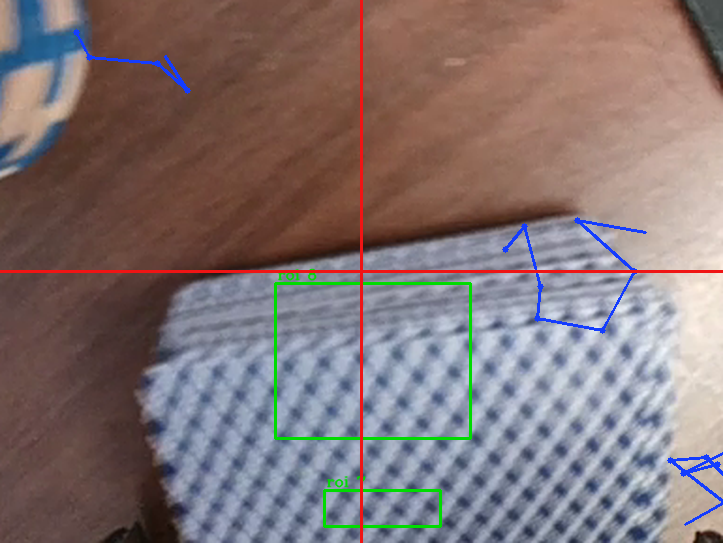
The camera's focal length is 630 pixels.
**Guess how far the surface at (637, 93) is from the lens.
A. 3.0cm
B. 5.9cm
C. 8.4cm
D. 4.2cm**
C.

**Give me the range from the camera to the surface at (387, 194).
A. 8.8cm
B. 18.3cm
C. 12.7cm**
A.

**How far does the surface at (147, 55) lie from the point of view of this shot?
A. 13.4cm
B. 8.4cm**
B.

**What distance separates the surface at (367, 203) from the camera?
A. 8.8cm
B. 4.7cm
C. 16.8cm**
A.

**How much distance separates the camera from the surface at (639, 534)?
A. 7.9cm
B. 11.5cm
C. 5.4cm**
A.

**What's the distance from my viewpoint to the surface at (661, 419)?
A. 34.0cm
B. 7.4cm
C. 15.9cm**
B.

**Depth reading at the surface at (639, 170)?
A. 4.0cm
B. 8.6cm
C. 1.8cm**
B.

